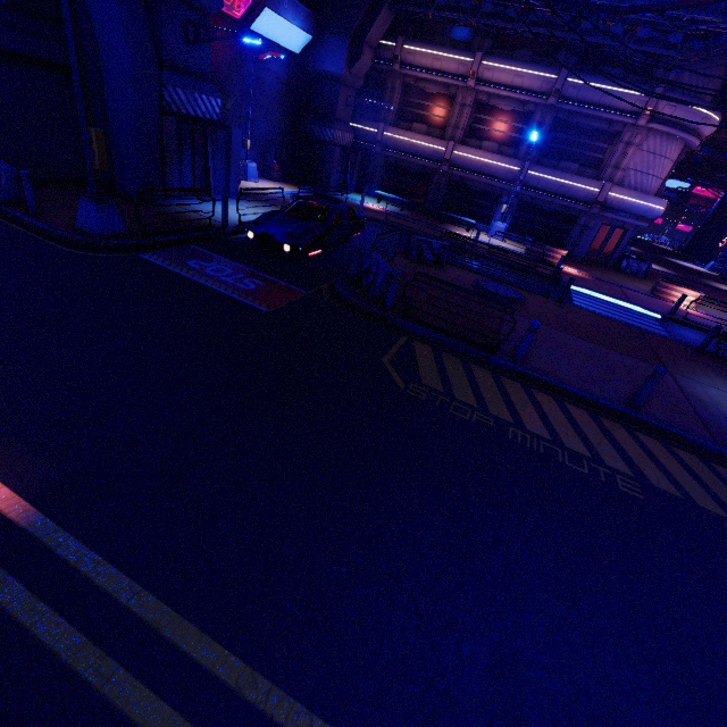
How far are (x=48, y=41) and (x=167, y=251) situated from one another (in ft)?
24.6

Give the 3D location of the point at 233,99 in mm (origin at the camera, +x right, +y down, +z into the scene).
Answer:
(-6921, -14054, 19344)

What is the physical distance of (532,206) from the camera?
80.2 ft

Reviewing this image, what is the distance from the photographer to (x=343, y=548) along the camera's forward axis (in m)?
4.16

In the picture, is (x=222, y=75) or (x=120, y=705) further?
(x=222, y=75)

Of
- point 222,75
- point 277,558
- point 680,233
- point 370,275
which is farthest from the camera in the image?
point 680,233

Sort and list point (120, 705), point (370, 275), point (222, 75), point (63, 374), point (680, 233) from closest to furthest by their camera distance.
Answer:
point (120, 705), point (63, 374), point (370, 275), point (222, 75), point (680, 233)

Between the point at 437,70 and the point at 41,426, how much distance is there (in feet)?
91.6

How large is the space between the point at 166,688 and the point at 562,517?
5.11 metres

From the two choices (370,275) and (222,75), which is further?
(222,75)

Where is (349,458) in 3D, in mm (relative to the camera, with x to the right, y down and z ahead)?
(-208, 1390, 5328)

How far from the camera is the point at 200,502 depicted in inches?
166

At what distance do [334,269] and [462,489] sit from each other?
8859 millimetres

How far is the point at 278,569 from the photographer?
381 centimetres

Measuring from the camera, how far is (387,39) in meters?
22.9

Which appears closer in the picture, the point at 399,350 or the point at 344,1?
the point at 399,350

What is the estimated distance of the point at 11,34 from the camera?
10.1m

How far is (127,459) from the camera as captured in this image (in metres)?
4.48

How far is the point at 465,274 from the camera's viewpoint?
14914mm

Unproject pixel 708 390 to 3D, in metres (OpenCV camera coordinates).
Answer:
(9.80, 0.76, 10.34)

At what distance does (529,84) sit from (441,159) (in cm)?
610

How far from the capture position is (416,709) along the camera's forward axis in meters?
3.11

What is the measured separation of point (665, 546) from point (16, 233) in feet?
48.4
